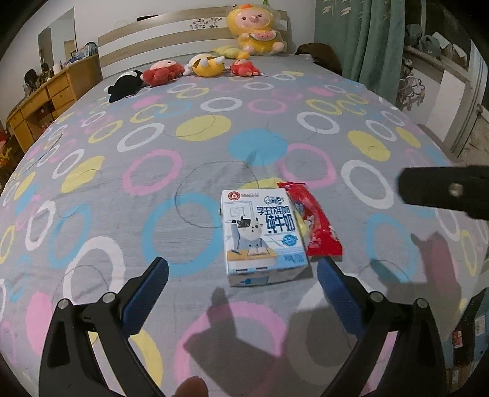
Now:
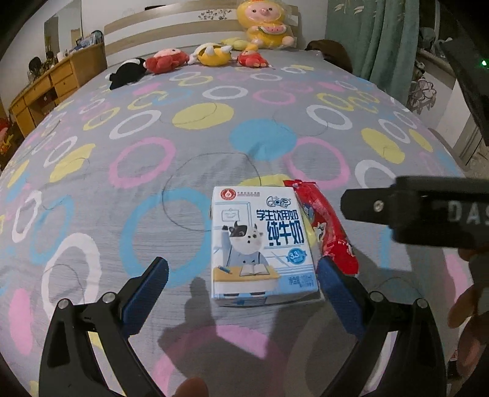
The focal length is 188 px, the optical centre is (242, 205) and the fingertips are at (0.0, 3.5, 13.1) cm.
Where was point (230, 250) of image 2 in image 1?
[238, 237]
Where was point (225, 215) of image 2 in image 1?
[233, 211]
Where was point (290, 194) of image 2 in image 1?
[283, 194]
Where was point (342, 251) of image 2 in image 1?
[327, 236]
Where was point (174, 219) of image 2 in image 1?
[187, 219]
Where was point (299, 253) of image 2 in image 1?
[292, 238]
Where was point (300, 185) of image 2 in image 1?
[291, 186]
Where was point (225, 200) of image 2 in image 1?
[232, 200]
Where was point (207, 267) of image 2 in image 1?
[218, 256]
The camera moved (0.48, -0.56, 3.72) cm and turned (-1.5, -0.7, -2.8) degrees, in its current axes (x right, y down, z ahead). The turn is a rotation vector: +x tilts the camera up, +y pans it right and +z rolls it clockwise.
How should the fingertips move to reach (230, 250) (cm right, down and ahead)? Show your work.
In image 1: (238, 237)
Lens distortion: small
With the camera's turn undone = (238, 237) rotated by (1.5, 0.7, 2.8) degrees = (239, 232)
Shift in y = 232 − 250 = -18 px
Pixels from centre = 232 − 205 = 27 px
Depth = (focal length × move down − pixels from centre × move ahead) / shift = (188 × (-0.56) − 27 × 3.72) / (-18) = (-105.28 − 100.44) / (-18) = -205.72 / (-18) = 11.4 cm
Right of the camera = (x − centre x) × depth / focal length = (230 − 242) × 11.4 / 188 = -0.7 cm
Down from the camera = (y − centre y) × depth / focal length = (250 − 205) × 11.4 / 188 = 2.7 cm
Offset = (right, down, depth) − fingertips = (-0.7, 2.7, 11.4) − (0.0, 3.5, 13.1) = (-0.7, -0.8, -1.7) cm
Would closing now pinch that exact spot? maybe
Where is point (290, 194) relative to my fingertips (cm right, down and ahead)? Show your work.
In image 1: (283, 194)
Lens distortion: small
With the camera's turn undone = (283, 194) rotated by (1.5, 0.7, 2.8) degrees = (286, 191)
Shift in x = 286 − 290 = -4 px, too small to triangulate
Depth ≈ 14.4 cm
Right of the camera = (x − centre x) × depth / focal length = (290 − 242) × 14.4 / 188 = 3.7 cm
Down from the camera = (y − centre y) × depth / focal length = (194 − 205) × 14.4 / 188 = -0.8 cm
Offset = (right, down, depth) − fingertips = (3.7, -0.8, 14.4) − (0.0, 3.5, 13.1) = (3.7, -4.3, 1.3) cm
Would closing now pinch that exact spot? no
